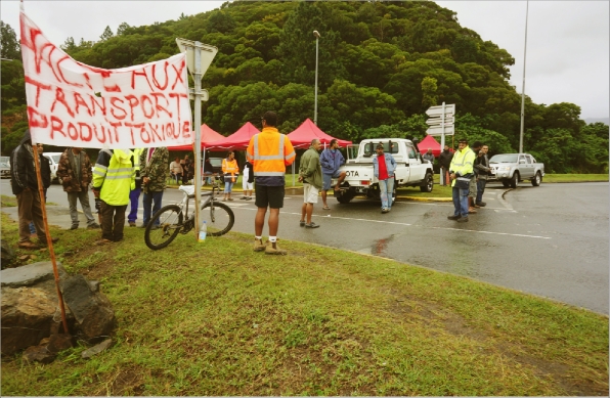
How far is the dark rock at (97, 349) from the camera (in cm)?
355.7
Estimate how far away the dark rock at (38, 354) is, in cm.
352.0
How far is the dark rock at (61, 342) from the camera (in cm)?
363.9
